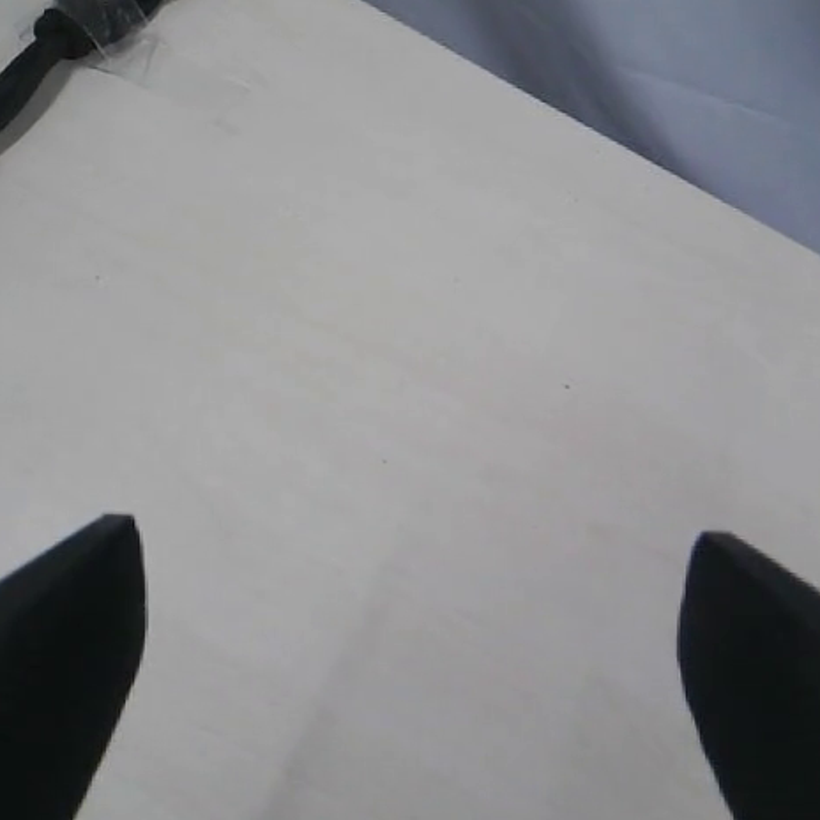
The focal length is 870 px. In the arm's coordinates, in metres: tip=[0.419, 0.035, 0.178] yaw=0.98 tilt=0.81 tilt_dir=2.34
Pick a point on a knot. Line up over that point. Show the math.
Knot: at (96, 22)
Spot straight below the gripper: (251, 704)
Error right in the image ≈ -0.091 m
Error up in the image ≈ 0.282 m
Image right, in the arm's axes = (cos(yaw), sin(yaw)) = (cos(0.98), sin(0.98)) = (0.557, 0.830)
Image up, in the arm's axes = (-sin(yaw), cos(yaw)) = (-0.830, 0.557)
Move = error right · image right + error up · image up = -0.091 · (0.557, 0.830) + 0.282 · (-0.830, 0.557) = (-0.285, 0.082) m
Target = tip + move = (0.419, 0.035) + (-0.285, 0.082) = (0.134, 0.117) m
Distance to move = √((-0.285)² + 0.082²) = 0.297 m
Already lined up (within 0.02 m)? 0.297 ≥ 0.02, so no
